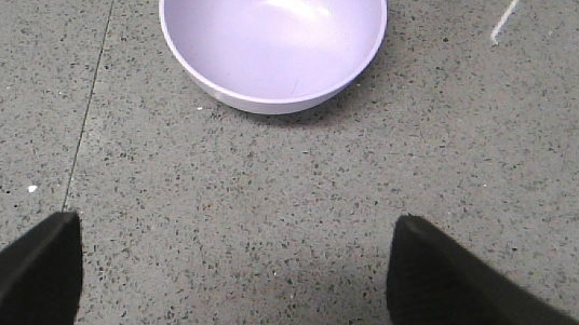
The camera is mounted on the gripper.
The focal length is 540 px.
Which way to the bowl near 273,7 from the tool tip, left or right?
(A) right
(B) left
A
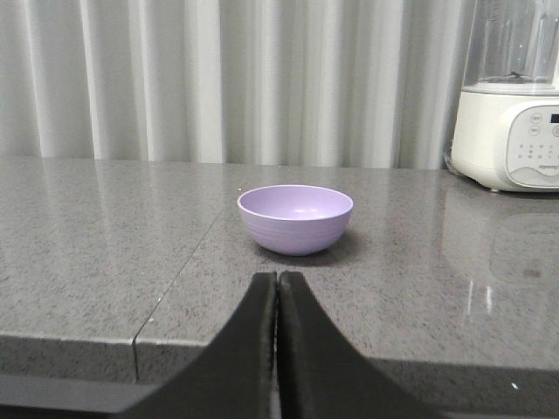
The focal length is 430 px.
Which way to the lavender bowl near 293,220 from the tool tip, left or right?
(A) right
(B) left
A
